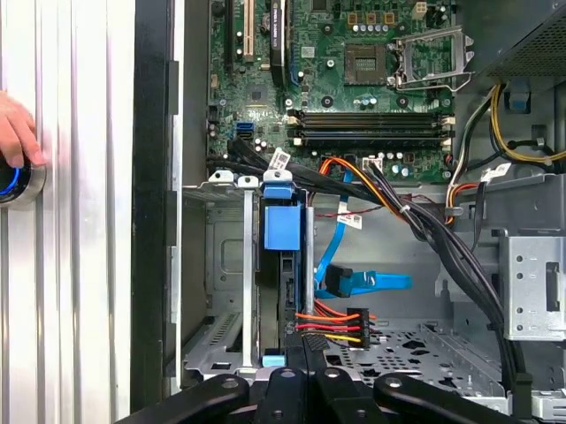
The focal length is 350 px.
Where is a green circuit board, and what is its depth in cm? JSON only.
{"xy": [244, 94], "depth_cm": 35.7}
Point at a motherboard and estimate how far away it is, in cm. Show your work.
Pixel: (303, 70)
Edges: (209, 90), (451, 92)
Apparent size = sqrt((451 - 209)^2 + (92 - 90)^2) = 242 px
True size: about 24.4 cm
Distance from the camera = focal length * true size / apparent size = 350 * 24.4 / 242 = 35.3 cm
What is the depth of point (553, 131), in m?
0.355
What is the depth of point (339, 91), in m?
0.354
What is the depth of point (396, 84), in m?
0.348
